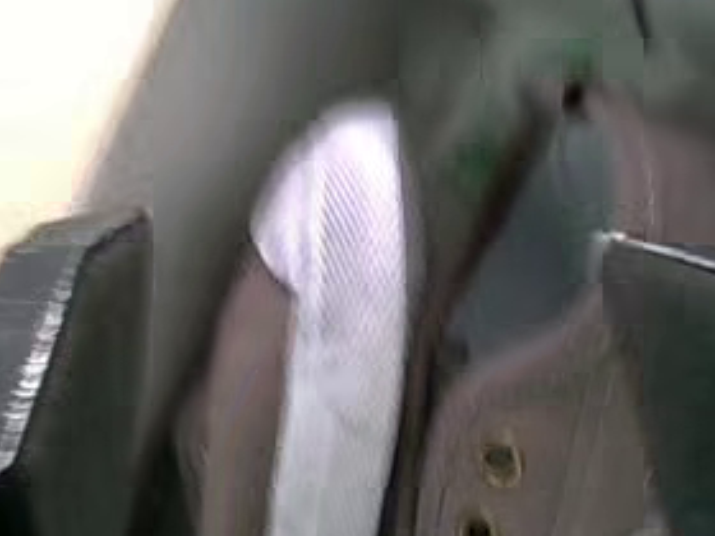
Let me check the distance from the spot at pixel (213,34) to the shoes at (483,358).
1) 85 mm 2) 57 mm
1

Could you estimate how far the spot at pixel (302,386) is from the camera?
1) 169 mm 2) 97 mm
1

Could you work out the distance between the spot at pixel (420,481) and the spot at pixel (333,389)?
1) 20 mm 2) 10 mm
1

